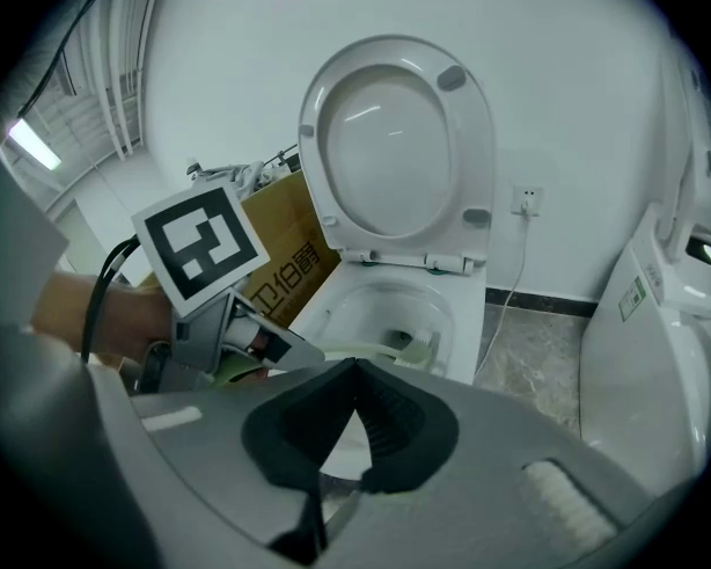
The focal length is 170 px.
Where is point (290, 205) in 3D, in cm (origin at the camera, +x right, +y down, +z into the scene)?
(-17.5, -20.9, 42.5)

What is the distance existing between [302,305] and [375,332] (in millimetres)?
228

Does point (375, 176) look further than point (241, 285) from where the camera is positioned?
Yes

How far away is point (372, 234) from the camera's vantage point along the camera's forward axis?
0.346 meters

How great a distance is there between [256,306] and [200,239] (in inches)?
14.48

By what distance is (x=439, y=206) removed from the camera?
0.252 metres

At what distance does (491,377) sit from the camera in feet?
1.556

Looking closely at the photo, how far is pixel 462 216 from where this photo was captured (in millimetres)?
231

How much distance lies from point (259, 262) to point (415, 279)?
1.026 ft

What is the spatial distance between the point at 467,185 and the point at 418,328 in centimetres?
32.2

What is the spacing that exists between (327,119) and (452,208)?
10.56 inches

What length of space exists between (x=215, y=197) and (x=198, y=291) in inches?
2.22

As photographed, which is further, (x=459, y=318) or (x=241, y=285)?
(x=459, y=318)

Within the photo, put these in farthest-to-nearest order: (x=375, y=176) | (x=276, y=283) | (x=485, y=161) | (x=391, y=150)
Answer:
(x=276, y=283)
(x=375, y=176)
(x=391, y=150)
(x=485, y=161)

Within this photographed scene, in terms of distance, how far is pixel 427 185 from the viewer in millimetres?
243

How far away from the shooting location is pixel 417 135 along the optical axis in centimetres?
20.1

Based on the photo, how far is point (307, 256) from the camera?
0.504m

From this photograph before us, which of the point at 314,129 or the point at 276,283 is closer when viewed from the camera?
the point at 314,129

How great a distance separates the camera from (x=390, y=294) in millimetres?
433

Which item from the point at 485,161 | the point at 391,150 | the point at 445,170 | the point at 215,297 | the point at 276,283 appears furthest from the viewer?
the point at 276,283

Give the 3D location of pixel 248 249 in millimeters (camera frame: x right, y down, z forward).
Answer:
(-66, -21, 97)

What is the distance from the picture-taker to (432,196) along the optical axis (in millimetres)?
249

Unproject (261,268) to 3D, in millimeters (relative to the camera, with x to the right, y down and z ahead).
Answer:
(-231, -38, 397)
